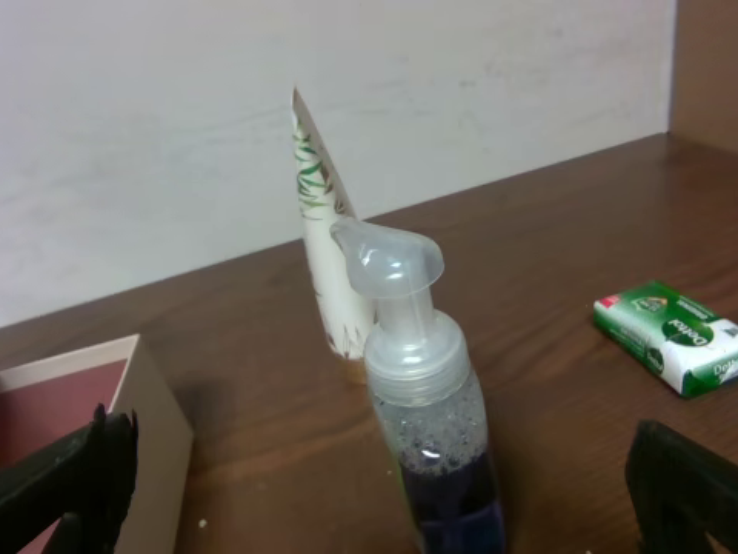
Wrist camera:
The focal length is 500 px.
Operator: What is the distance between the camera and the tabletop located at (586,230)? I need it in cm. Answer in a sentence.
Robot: The tabletop located at (586,230) lies at roughly 49.6 centimetres from the camera.
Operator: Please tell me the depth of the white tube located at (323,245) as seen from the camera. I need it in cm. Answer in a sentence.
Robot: The camera sees the white tube located at (323,245) at a depth of 31.9 centimetres.
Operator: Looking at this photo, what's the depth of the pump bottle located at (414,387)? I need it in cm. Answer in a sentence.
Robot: Measured from the camera, the pump bottle located at (414,387) is 17.9 centimetres away.
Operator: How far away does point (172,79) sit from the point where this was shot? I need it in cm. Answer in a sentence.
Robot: In this image, the depth of point (172,79) is roughly 52.0 centimetres.
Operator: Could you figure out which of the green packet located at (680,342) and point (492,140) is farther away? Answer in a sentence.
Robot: Between the green packet located at (680,342) and point (492,140), the more distant from the lens is point (492,140).
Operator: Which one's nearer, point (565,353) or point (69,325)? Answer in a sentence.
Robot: In this photo, of point (565,353) and point (69,325), the one closer to the camera is point (565,353).
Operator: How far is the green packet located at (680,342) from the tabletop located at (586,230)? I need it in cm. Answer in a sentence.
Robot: The tabletop located at (586,230) lies at a distance from the green packet located at (680,342) of about 21.8 centimetres.
